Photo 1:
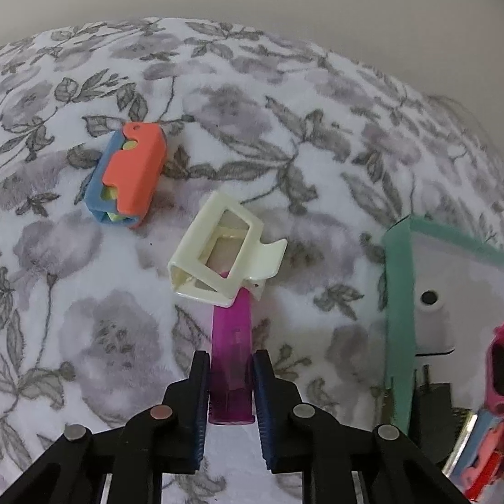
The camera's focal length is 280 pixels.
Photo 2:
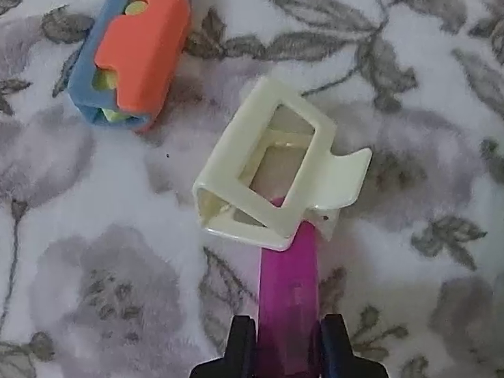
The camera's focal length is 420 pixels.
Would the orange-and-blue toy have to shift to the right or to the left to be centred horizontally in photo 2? right
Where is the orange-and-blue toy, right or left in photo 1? left
